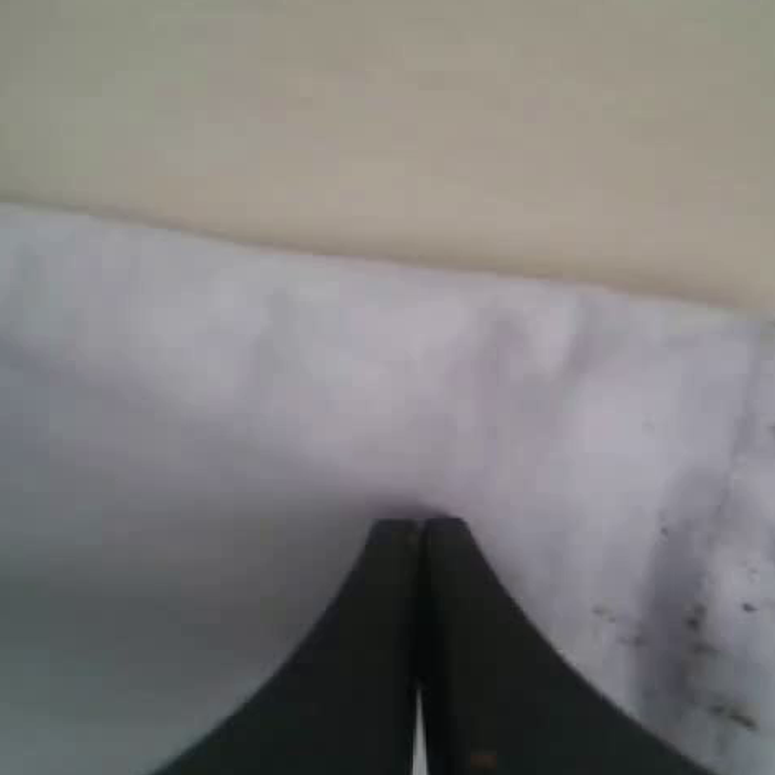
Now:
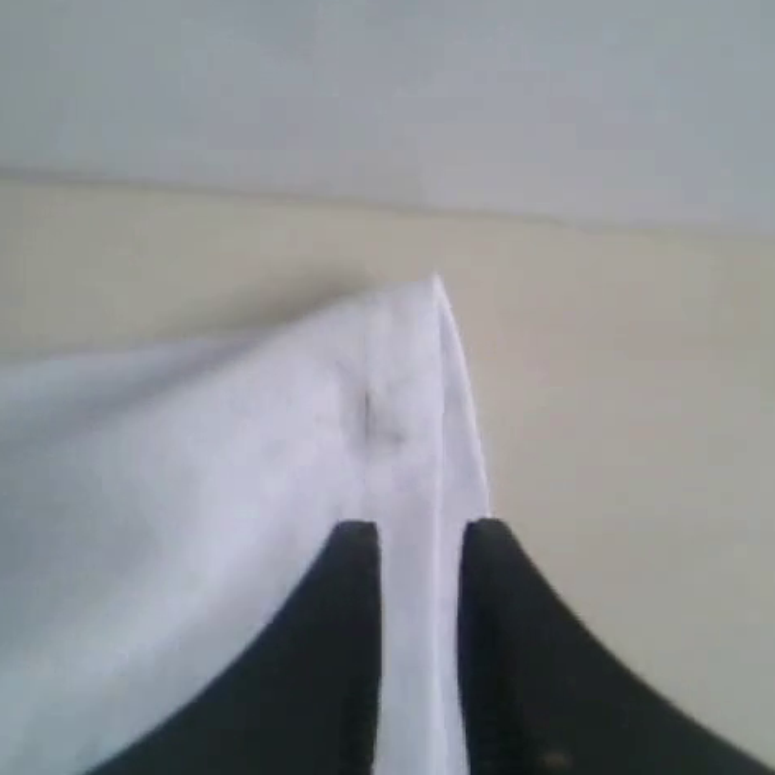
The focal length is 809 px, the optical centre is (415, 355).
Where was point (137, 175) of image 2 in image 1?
out of view
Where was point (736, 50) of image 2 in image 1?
out of view
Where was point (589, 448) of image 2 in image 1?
out of view
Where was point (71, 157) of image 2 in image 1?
out of view
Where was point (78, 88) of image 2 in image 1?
out of view
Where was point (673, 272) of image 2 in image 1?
out of view
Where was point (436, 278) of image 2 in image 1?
out of view
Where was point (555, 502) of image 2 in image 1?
out of view
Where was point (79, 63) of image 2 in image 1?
out of view
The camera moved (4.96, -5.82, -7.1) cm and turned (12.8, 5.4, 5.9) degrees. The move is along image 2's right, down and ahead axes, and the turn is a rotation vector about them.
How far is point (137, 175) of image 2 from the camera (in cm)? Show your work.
Same point in image 1: out of view, so can't triangulate
Depth ≈ 25.0 cm
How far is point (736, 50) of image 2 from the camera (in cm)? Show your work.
Same point in image 1: out of view, so can't triangulate
Depth ≈ 16.1 cm
